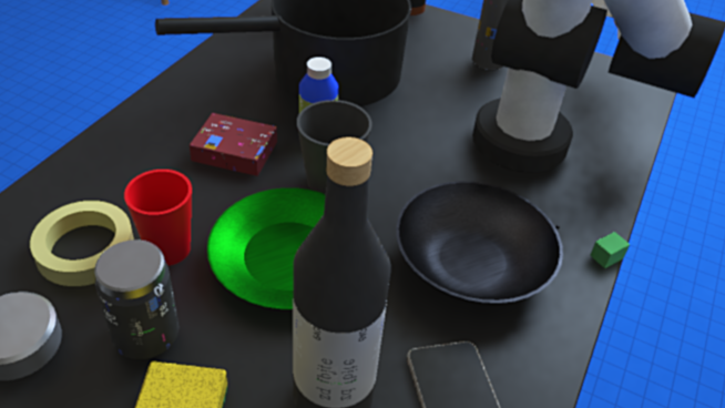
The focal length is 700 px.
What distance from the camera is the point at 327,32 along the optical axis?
1131mm

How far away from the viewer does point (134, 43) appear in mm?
2382

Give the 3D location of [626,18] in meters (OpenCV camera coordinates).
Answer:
(0.300, -0.211, 0.810)

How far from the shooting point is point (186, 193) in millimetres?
751

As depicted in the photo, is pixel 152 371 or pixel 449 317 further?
pixel 449 317

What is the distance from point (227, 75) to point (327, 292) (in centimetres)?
61.4

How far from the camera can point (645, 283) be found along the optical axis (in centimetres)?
175.2

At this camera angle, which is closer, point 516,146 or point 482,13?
point 516,146

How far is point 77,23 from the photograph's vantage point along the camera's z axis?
245.5 cm

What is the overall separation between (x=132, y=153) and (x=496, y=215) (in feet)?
1.54

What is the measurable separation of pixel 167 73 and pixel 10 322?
19.28 inches

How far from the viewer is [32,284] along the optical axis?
743 millimetres

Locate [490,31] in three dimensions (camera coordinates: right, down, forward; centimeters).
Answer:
(19.0, -25.7, 105.0)

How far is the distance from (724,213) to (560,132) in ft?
4.08

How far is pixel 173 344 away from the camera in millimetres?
703

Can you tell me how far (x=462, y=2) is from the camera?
8.940 feet
